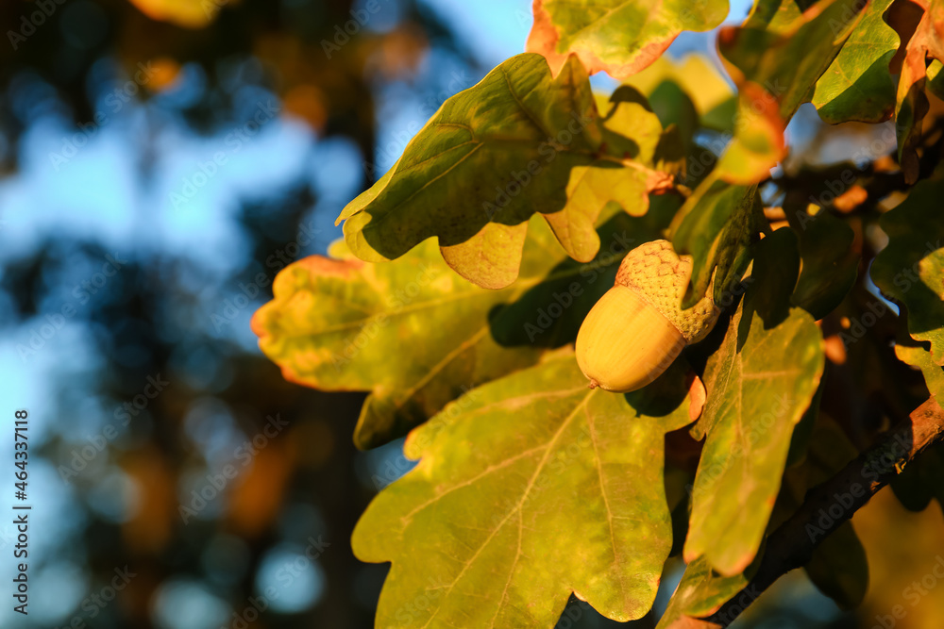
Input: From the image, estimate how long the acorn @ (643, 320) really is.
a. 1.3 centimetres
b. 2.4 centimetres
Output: b
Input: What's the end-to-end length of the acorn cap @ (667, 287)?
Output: 1.7 centimetres
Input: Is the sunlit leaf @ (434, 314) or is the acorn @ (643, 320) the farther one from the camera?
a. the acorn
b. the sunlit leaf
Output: b
